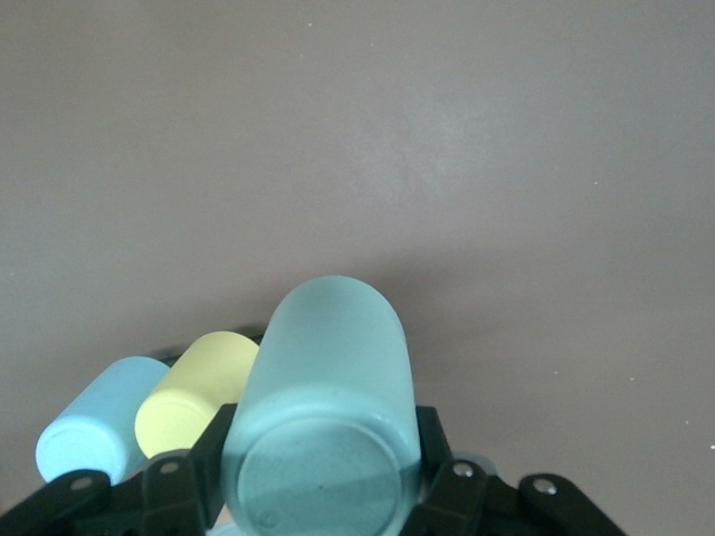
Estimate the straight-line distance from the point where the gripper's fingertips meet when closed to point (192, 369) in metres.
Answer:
0.152

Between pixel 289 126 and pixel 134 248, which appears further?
pixel 134 248

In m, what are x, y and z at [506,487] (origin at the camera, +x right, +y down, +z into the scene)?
(0.038, 0.057, 0.112)

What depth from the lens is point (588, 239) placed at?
384 millimetres

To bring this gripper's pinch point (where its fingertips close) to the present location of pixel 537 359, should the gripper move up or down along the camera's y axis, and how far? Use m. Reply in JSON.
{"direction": "down", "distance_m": 0.024}

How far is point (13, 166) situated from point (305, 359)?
45.0 centimetres

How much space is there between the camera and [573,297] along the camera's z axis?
392mm

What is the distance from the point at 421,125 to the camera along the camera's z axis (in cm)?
38.3

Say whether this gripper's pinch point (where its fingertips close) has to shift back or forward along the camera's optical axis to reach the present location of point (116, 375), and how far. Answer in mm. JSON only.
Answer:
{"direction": "forward", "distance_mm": 155}

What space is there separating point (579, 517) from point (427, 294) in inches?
12.22

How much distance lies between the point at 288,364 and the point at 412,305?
11.19 inches

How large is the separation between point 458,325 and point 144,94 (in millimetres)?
363

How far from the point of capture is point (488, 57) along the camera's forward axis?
1.217ft

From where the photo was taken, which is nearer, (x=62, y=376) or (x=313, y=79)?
(x=313, y=79)

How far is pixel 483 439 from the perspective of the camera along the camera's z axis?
417mm

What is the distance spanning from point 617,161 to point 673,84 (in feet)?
0.247

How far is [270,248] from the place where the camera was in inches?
16.08

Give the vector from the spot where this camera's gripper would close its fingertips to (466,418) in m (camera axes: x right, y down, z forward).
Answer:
(0.113, 0.084, 0.252)

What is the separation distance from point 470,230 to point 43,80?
1.393 ft

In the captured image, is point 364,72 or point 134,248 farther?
point 134,248

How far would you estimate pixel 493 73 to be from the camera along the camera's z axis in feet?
1.221

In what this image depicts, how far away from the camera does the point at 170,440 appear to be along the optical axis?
0.258m

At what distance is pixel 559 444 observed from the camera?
0.412m

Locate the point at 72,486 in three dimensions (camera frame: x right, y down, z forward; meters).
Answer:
(-0.069, 0.052, 0.103)

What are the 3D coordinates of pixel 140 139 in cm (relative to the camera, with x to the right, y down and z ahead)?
(-20.7, -12.3, 40.5)
